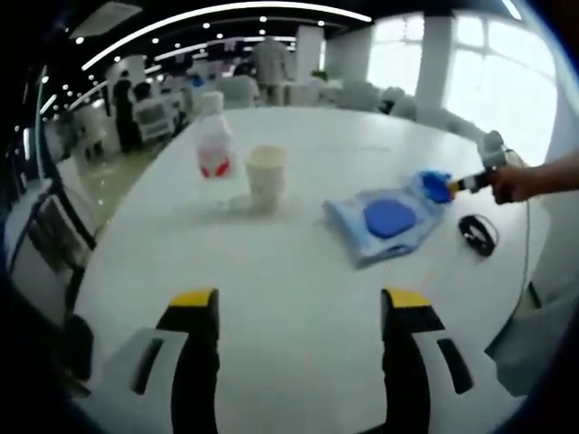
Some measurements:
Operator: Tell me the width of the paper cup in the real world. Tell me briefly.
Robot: Roughly 1.9 inches.
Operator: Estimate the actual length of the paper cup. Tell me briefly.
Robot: About 3.8 inches, I think.
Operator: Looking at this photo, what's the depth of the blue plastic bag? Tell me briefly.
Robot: Depth: 12.9 inches.
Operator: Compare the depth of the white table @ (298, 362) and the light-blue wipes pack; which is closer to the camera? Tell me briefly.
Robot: The white table, I think.
